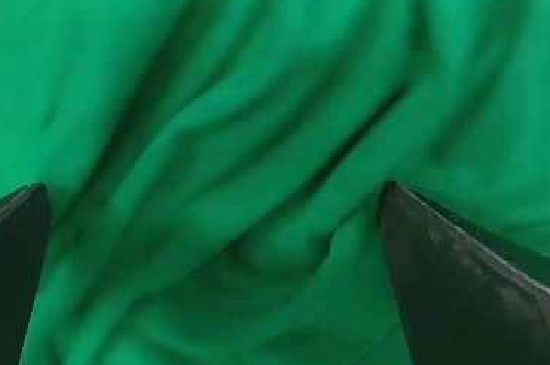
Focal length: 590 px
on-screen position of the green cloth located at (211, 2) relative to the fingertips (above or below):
above
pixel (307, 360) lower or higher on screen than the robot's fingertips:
lower
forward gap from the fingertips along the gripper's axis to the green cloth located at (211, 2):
0.04 metres
